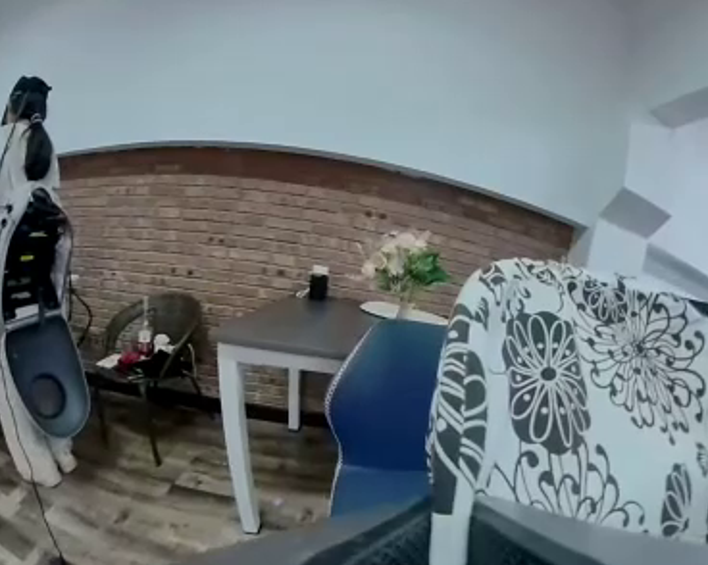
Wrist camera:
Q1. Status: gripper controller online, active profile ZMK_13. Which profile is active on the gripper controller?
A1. The active profile is ZMK_13.

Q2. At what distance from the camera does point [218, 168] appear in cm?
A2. Depth: 156.9 cm.

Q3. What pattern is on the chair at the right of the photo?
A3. It has a dark floral pattern on a white background.

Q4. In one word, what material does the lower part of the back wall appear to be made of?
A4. Brick

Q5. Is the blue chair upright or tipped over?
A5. Standing upright

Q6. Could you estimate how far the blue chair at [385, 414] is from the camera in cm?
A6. Close to 67.6 cm.

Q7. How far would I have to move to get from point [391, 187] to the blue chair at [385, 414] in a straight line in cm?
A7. approx 115.0 cm

